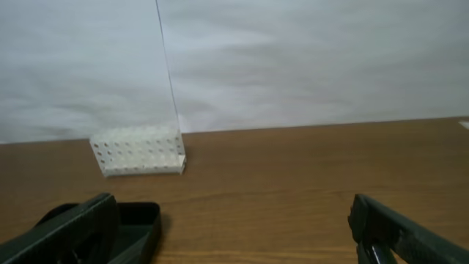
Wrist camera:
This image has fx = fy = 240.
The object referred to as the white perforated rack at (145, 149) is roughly 18.5 cm long.
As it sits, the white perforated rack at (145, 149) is 9.4 cm tall.
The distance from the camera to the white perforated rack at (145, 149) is 48.8 cm.
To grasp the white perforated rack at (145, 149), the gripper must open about 10.1 cm.
